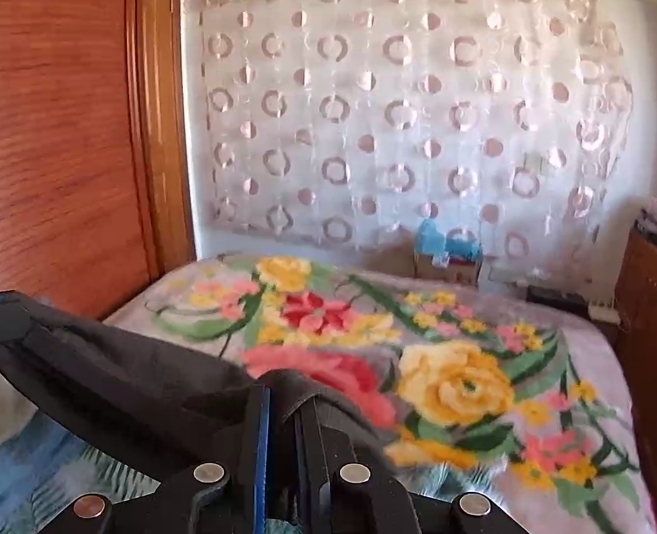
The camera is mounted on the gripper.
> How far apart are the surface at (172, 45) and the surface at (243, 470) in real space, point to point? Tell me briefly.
Best guess: 227 centimeters.
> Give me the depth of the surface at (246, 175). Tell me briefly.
About 214 centimeters.
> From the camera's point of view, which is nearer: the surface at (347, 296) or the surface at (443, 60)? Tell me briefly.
Going with the surface at (347, 296).
